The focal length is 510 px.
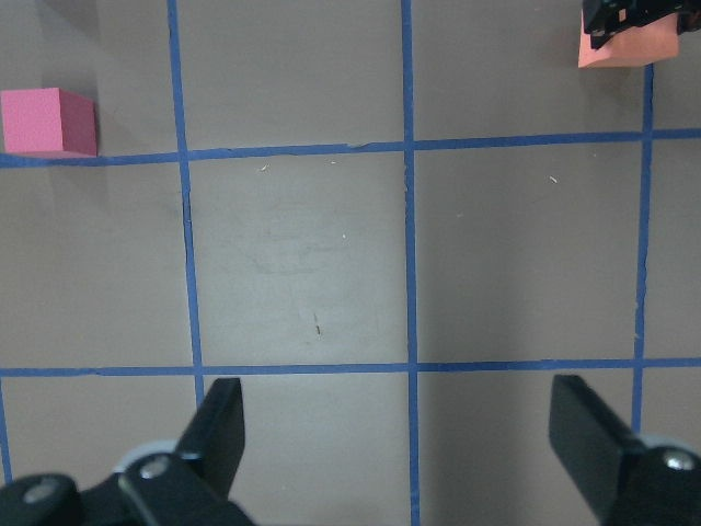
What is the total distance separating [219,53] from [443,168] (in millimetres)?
258

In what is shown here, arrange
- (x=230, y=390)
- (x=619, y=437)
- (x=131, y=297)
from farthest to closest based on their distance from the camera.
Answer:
(x=131, y=297) > (x=230, y=390) > (x=619, y=437)

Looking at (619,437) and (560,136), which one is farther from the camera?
(560,136)

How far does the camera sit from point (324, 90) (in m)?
0.53

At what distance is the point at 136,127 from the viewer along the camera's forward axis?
1.771 ft

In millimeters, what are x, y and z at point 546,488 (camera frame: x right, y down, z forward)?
(207, 252, 566)

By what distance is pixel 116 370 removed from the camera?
0.58 meters

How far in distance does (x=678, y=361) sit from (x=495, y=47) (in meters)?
0.38

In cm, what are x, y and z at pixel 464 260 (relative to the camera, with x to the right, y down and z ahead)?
(11.1, -0.1, 54.0)

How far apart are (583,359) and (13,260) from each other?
2.072 ft

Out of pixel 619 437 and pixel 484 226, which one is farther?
pixel 484 226

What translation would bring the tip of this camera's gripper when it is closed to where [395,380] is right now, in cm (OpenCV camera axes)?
(2.8, 9.2, 40.1)

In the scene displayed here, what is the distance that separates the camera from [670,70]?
505mm

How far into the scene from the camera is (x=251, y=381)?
0.57 m

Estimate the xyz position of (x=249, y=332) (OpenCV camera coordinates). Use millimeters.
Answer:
(-121, 78, 562)

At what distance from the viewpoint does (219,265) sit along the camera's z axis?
554 mm

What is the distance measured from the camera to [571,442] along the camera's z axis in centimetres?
13.0

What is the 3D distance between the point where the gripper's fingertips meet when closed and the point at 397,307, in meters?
0.39

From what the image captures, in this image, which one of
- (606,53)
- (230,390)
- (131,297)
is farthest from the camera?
(131,297)

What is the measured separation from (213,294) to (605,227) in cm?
42.0

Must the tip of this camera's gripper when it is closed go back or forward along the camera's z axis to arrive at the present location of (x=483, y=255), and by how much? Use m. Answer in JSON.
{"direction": "forward", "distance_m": 0.379}

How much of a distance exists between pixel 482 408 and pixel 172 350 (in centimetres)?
34.8

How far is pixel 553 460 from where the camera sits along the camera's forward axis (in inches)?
22.13

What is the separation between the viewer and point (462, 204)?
1.746 ft

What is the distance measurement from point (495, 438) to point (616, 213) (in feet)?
0.89

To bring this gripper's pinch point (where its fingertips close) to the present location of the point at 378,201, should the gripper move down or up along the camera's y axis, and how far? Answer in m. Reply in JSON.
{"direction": "up", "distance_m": 0.102}

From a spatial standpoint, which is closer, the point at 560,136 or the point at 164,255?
the point at 560,136
